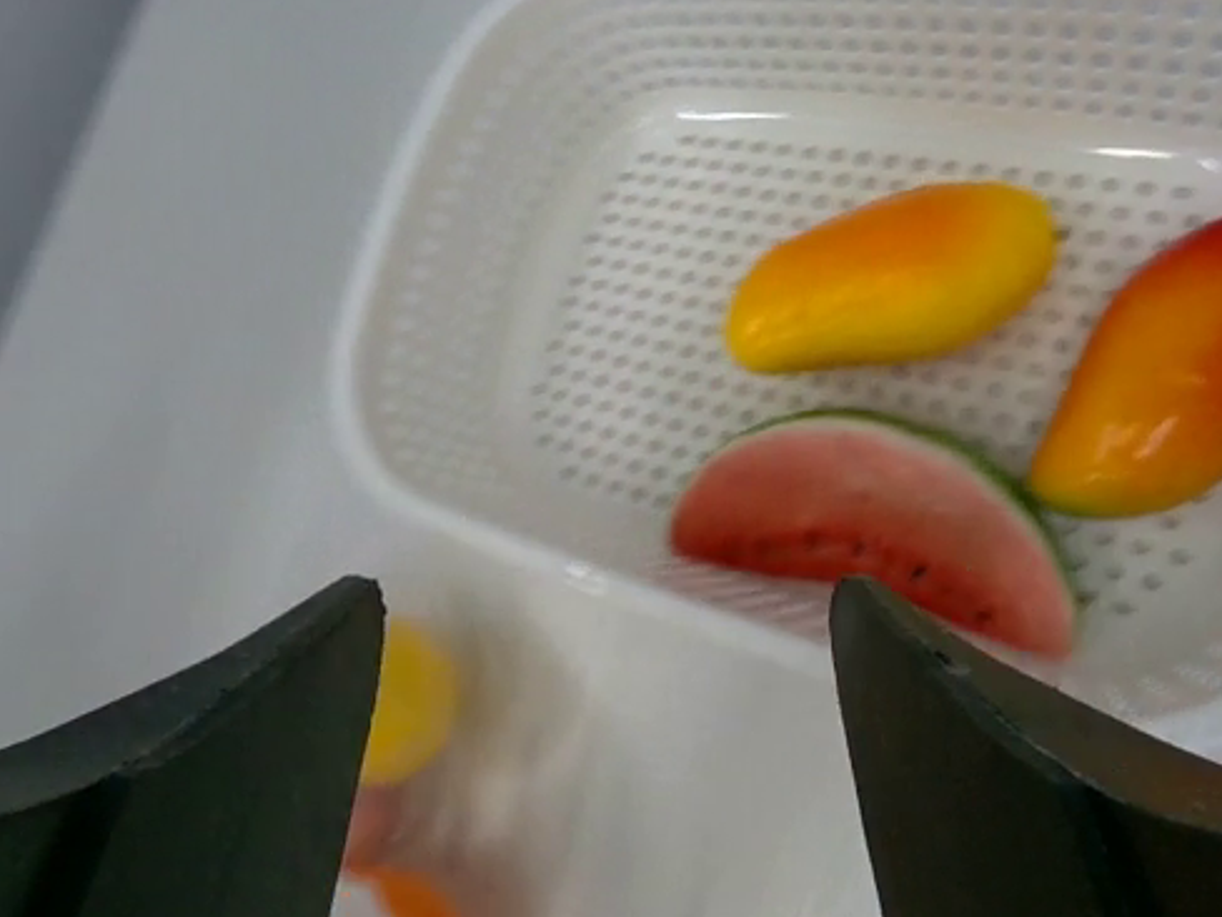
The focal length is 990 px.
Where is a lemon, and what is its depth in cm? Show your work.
Position in the image: (416, 700)
Endpoints: (402, 781), (427, 635)
Size in pixels = sqrt((427 - 402)**2 + (781 - 635)**2) = 148 px
Actual size ~ 5.7 cm
Distance from the camera = focal length * actual size / size in pixels = 990 * 5.7 / 148 = 38.1 cm
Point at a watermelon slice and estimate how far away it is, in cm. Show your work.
Position in the image: (822, 494)
Endpoints: (707, 463), (1063, 564)
Size in pixels = sqrt((1063 - 707)**2 + (564 - 463)**2) = 370 px
Actual size ~ 12.5 cm
Distance from the camera = focal length * actual size / size in pixels = 990 * 12.5 / 370 = 33.4 cm
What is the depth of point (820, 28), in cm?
37.4
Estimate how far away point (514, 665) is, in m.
0.420
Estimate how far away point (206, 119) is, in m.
0.605
